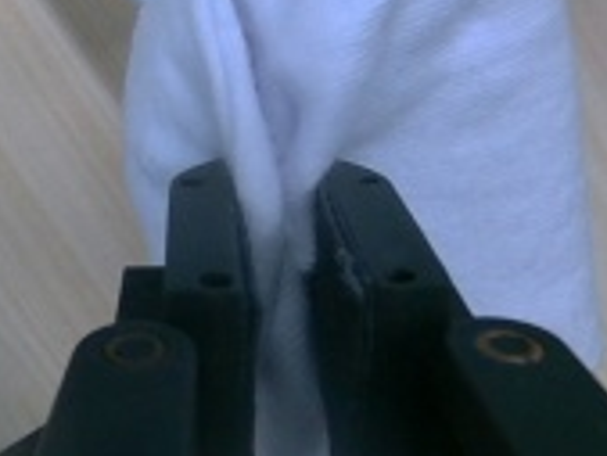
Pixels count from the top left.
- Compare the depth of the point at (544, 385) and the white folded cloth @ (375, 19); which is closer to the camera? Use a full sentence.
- Comparing the point at (544, 385) and the white folded cloth @ (375, 19), the smaller distance from the camera belongs to the point at (544, 385).
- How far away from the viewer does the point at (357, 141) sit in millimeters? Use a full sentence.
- The estimated depth of the point at (357, 141) from the camera is 116 mm.
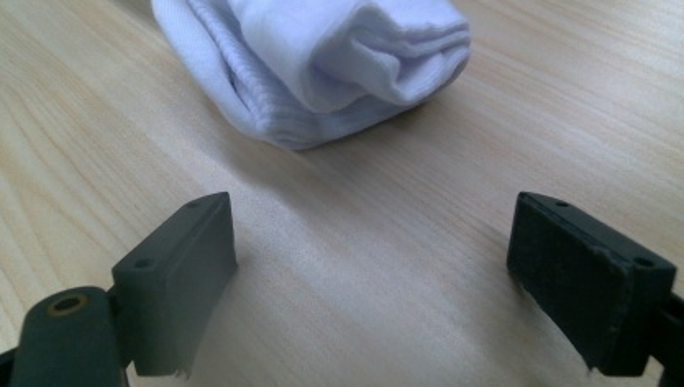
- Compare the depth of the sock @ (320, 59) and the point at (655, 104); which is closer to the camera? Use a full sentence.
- Comparing the sock @ (320, 59) and the point at (655, 104), the smaller distance from the camera belongs to the sock @ (320, 59).
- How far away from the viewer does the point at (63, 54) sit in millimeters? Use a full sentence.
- The estimated depth of the point at (63, 54) from the camera is 143 mm.
